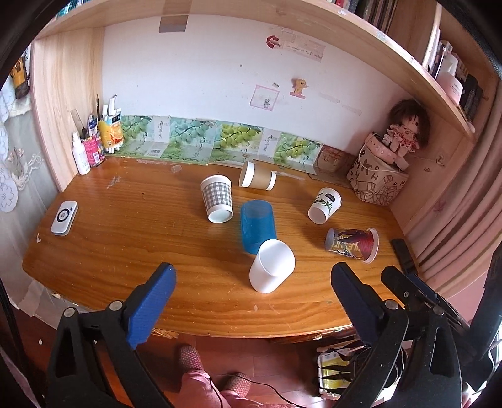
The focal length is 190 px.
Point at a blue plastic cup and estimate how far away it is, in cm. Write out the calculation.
Position in the image: (258, 230)
Opposite edges: (240, 229), (275, 224)
Apparent size = sqrt((275 - 240)**2 + (229 - 224)**2) = 35 px
Real size ~ 6.9 cm
Depth = focal length * real size / apparent size = 190 * 6.9 / 35 = 37.5 cm
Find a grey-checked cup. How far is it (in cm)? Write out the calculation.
Position in the image: (217, 198)
Opposite edges: (215, 174), (218, 223)
Apparent size = sqrt((218 - 215)**2 + (223 - 174)**2) = 49 px
Real size ~ 10.4 cm
Depth = focal length * real size / apparent size = 190 * 10.4 / 49 = 40.3 cm
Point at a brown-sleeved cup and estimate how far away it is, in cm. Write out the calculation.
Position in the image: (258, 175)
Opposite edges: (256, 189), (259, 162)
Apparent size = sqrt((259 - 256)**2 + (189 - 162)**2) = 27 px
Real size ~ 7.2 cm
Depth = focal length * real size / apparent size = 190 * 7.2 / 27 = 50.7 cm
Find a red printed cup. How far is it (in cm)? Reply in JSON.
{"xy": [352, 244], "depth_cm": 38.1}
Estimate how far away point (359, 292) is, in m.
0.076
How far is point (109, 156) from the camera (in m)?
0.484
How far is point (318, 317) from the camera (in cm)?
31.2
